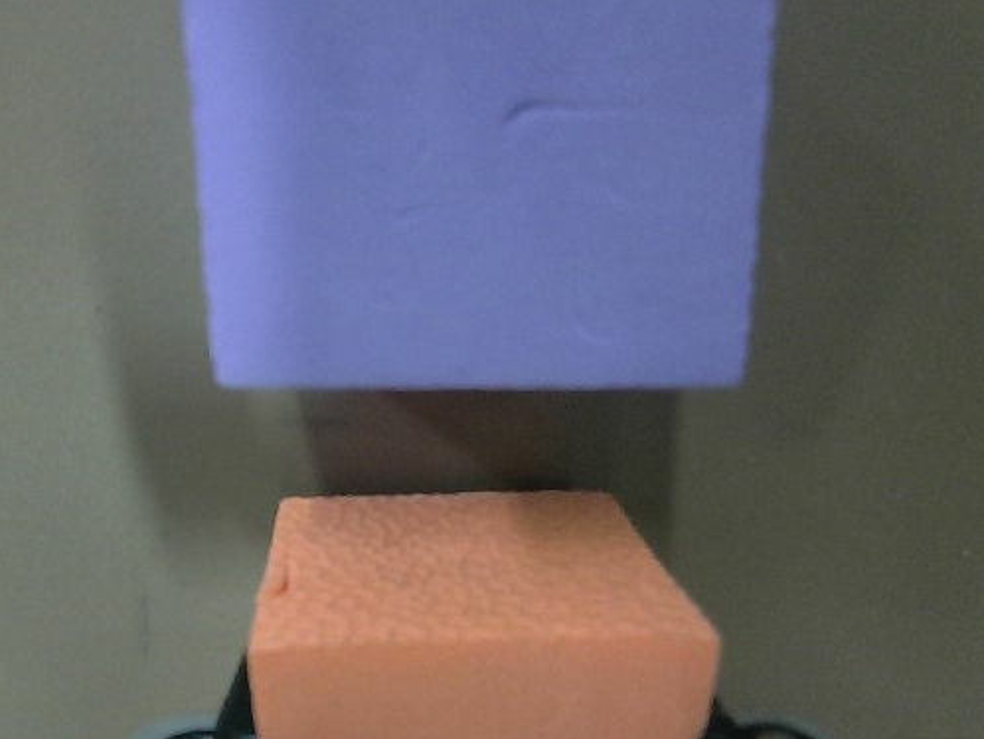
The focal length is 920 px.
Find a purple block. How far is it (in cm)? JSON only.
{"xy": [483, 174], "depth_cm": 10.1}
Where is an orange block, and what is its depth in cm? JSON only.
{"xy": [483, 668], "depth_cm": 11.4}
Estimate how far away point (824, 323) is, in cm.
16.4
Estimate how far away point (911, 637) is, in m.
0.180
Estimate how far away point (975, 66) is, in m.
0.152
